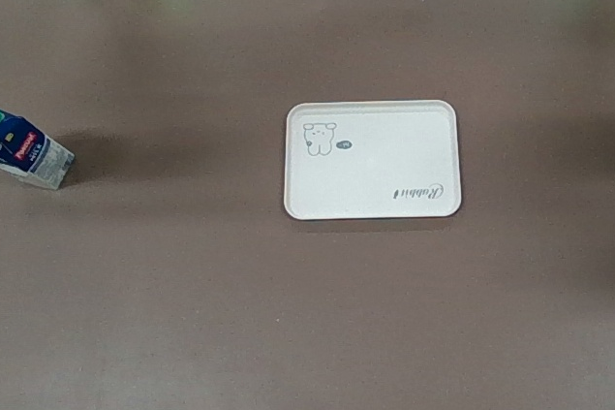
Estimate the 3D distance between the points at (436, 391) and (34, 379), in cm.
64.0
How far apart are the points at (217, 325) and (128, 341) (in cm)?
14.5
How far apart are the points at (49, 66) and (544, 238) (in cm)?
96.8
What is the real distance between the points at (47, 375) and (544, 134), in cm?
92.9
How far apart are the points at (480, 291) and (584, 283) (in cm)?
17.1
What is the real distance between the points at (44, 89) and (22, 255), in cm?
31.7
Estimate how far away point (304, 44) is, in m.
1.23
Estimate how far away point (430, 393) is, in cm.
100.0
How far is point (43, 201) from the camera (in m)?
1.12
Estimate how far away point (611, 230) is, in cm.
108.1
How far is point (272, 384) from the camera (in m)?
1.01
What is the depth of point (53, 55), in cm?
122.8
